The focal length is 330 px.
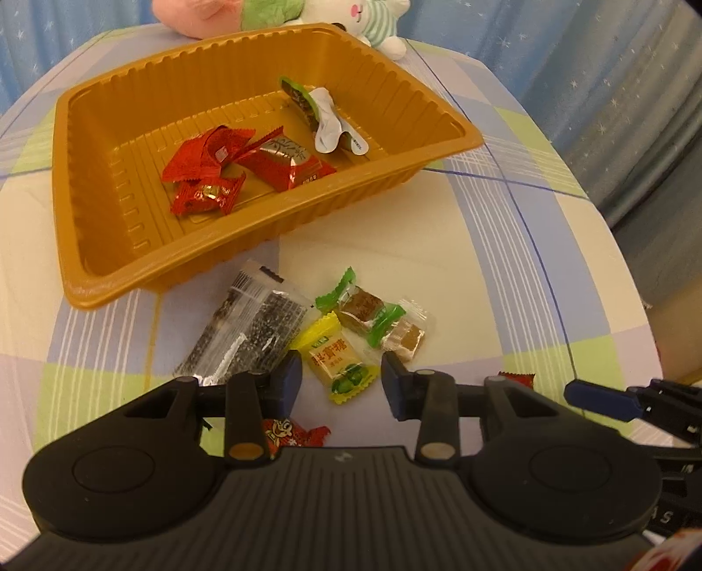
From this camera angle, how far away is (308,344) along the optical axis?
171 millimetres

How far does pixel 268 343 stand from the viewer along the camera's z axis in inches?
6.11

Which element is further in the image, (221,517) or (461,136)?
(461,136)

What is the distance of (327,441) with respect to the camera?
154 mm

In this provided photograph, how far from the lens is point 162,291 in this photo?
17.2 cm

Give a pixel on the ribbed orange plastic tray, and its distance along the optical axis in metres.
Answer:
(109, 245), 0.152 metres

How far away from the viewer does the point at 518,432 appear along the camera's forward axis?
61 millimetres

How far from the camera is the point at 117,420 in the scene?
6.1 cm

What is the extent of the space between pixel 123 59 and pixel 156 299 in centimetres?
41.3

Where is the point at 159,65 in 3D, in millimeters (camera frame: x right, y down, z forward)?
(-152, -176, 197)

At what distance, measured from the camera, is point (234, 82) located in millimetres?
253

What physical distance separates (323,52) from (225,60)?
0.330 feet

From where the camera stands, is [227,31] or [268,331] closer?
[268,331]

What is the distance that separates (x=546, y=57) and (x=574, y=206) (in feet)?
1.968

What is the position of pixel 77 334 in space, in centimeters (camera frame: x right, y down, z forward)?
(-16.1, 3.4, 14.8)

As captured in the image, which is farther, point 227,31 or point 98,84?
point 227,31

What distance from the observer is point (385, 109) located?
0.843ft

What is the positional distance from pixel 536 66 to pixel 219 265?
898 millimetres
